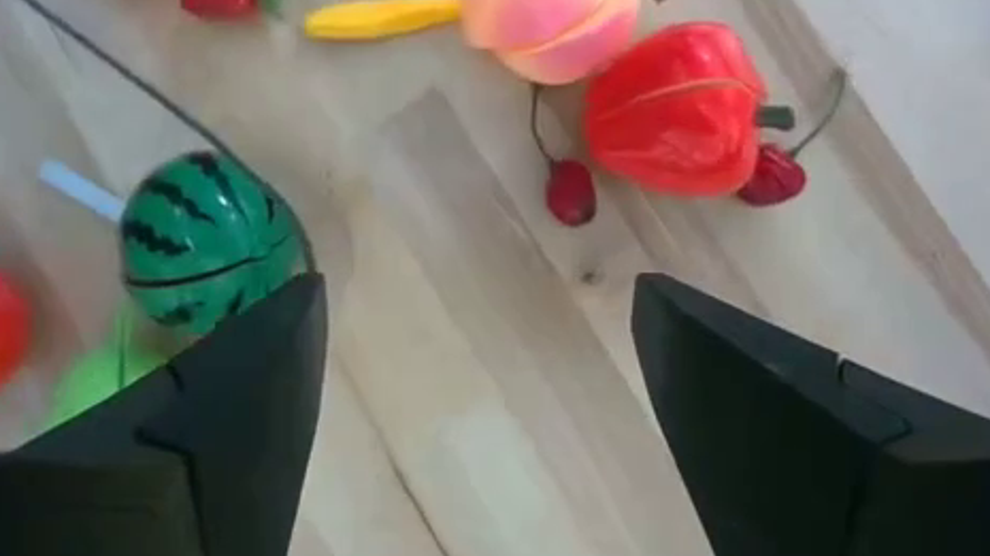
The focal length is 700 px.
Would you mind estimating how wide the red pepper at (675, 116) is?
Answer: 55 mm
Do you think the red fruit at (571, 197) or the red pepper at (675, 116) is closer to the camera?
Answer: the red pepper
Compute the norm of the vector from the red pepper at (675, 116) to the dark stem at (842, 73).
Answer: 91 mm
